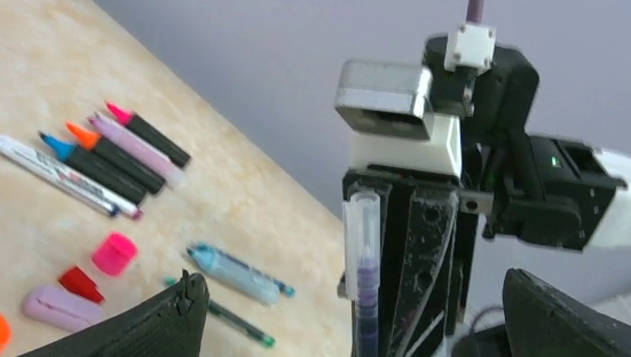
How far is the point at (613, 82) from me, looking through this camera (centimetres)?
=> 61.6 centimetres
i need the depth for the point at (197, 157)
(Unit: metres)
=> 0.589 metres
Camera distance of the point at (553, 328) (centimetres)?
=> 10.4 centimetres
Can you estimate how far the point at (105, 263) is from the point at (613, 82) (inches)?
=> 24.4 inches
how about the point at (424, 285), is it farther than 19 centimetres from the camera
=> Yes
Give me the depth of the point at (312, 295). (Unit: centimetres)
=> 55.8 centimetres
